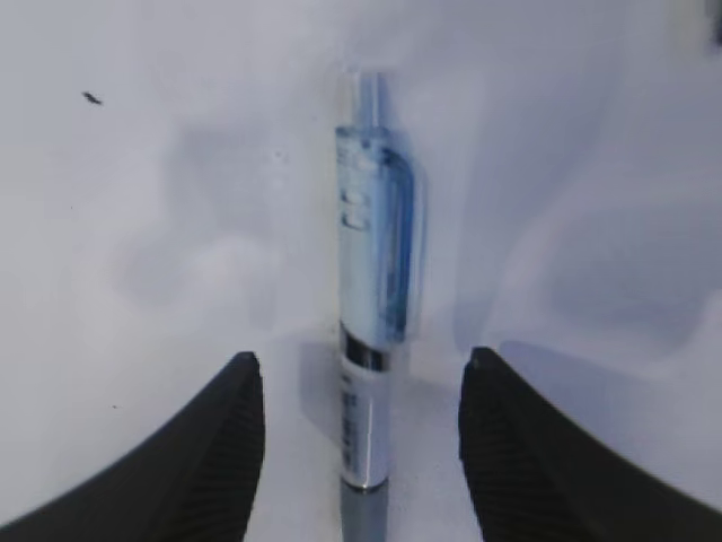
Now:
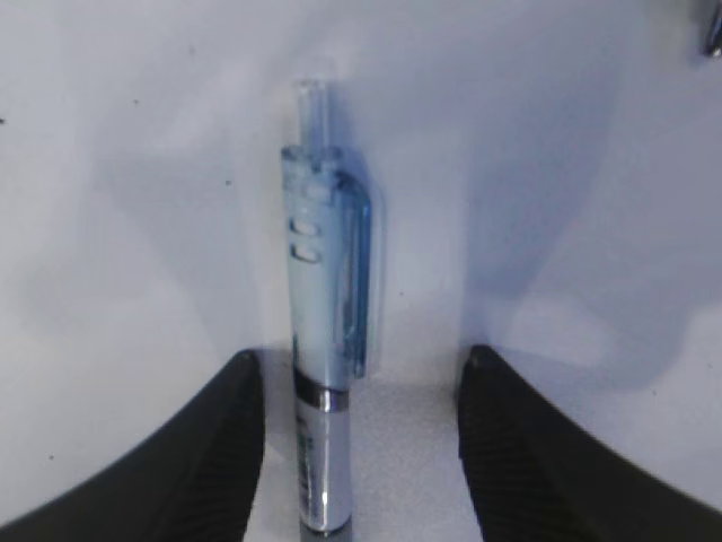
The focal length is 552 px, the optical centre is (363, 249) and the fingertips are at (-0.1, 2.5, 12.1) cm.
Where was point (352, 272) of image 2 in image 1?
[396, 244]
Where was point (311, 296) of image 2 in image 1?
[359, 262]
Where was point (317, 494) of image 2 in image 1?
[359, 450]
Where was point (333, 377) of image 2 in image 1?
[376, 339]
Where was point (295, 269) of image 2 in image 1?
[345, 236]
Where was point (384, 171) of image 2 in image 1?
[426, 151]
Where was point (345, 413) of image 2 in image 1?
[386, 375]
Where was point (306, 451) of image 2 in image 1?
[349, 408]
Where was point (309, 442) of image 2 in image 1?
[353, 399]
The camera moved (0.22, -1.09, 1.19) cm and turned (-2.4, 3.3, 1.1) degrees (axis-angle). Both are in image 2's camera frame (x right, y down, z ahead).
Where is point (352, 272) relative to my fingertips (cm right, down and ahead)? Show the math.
Same point in image 1: (396, 244)
Lens distortion: small
With the camera's turn undone = (396, 244) rotated by (2.4, -3.3, -1.1) degrees = (364, 221)
Shift in y = 221 - 272 = -51 px
Pixels from centre = 221 - 249 = -28 px
Depth = (focal length * move down - pixels from centre * move ahead) / shift = (552 * (-1.09) - (-28) * 1.19) / (-51) = (-601.68 - (-33.32)) / (-51) = -568.36 / (-51) = 11.1 cm
Right of the camera = (x - centre x) * depth / focal length = (352 - 363) * 11.1 / 552 = -0.2 cm
Down from the camera = (y - centre y) * depth / focal length = (272 - 249) * 11.1 / 552 = 0.5 cm
From the fingertips = (right, down, depth) - fingertips = (-0.2, 0.5, 11.1) - (-0.1, 2.5, 12.1) = (-0.1, -2.0, -1.0) cm
Is that point where the fingertips would close? no
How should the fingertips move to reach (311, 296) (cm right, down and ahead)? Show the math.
Same point in image 1: (359, 262)
Lens distortion: small
With the camera's turn undone = (359, 262) rotated by (2.4, -3.3, -1.1) degrees = (327, 239)
Shift in y = 239 - 296 = -57 px
Pixels from centre = 239 - 249 = -10 px
Depth = (focal length * move down - pixels from centre * move ahead) / shift = (552 * (-1.09) - (-10) * 1.19) / (-57) = (-601.68 - (-11.9)) / (-57) = -589.78 / (-57) = 10.3 cm
Right of the camera = (x - centre x) * depth / focal length = (311 - 363) * 10.3 / 552 = -1.0 cm
Down from the camera = (y - centre y) * depth / focal length = (296 - 249) * 10.3 / 552 = 0.9 cm
From the fingertips = (right, down, depth) - fingertips = (-1.0, 0.9, 10.3) - (-0.1, 2.5, 12.1) = (-0.9, -1.6, -1.8) cm
Is that point where the fingertips would close? no
